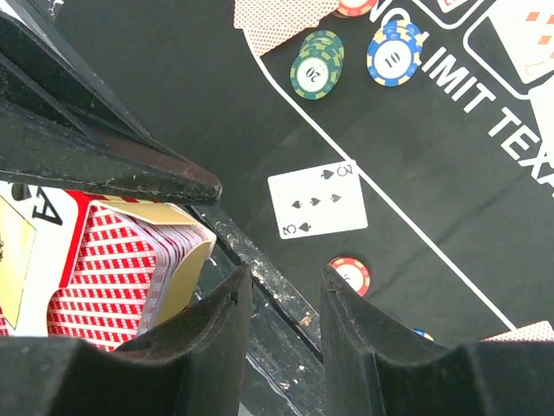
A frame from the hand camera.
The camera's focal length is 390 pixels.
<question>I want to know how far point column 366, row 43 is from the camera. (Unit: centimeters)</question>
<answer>About 32.6 cm.</answer>
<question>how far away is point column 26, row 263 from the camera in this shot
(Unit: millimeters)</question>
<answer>It's about 100 mm away.</answer>
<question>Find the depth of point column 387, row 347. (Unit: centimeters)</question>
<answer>Its depth is about 7.3 cm.</answer>
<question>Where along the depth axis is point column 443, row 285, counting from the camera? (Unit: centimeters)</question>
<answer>Approximately 33.7 cm.</answer>
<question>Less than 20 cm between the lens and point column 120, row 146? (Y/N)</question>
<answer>Y</answer>
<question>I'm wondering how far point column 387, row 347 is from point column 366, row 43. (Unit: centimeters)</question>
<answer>30.7 cm or so.</answer>
